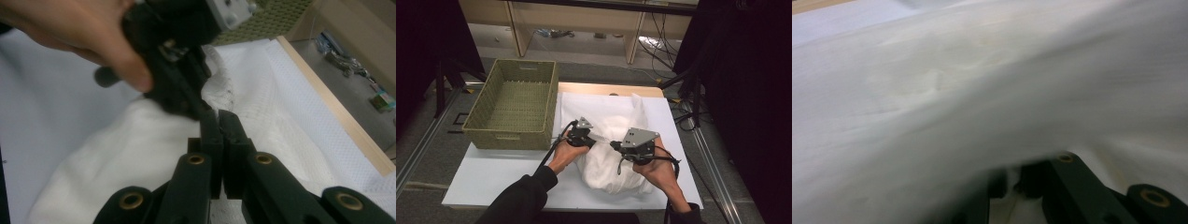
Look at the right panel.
The real-world distance between the spot at pixel (1041,176) and the spot at pixel (820,26) is approximately 335 mm.
The spot at pixel (1041,176) is at a depth of 77 mm.
The z-distance from the camera to the spot at pixel (820,26) is 264 mm.
